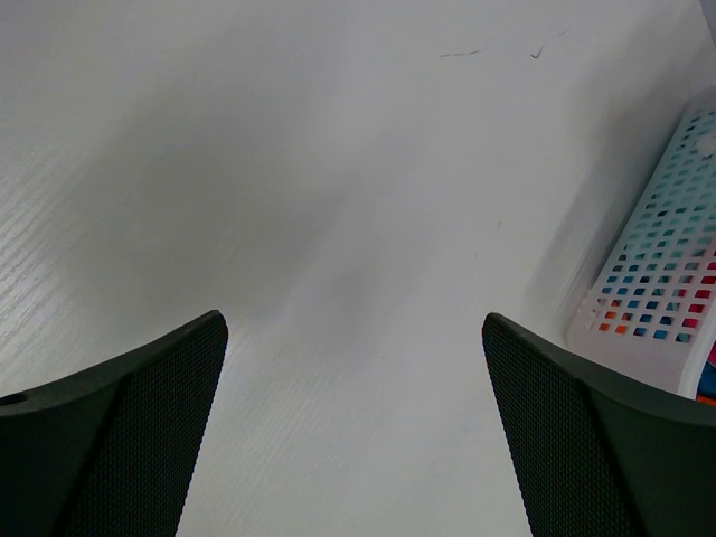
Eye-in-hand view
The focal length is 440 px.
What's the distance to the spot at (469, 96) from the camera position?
10.7 inches

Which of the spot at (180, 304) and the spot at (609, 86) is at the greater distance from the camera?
the spot at (609, 86)

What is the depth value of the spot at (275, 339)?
8.9 inches

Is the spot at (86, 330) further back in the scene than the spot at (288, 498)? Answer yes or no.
no

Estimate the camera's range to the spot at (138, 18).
7.1 inches

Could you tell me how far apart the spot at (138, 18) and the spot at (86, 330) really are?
5.2 inches

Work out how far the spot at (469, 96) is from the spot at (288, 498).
10.2 inches

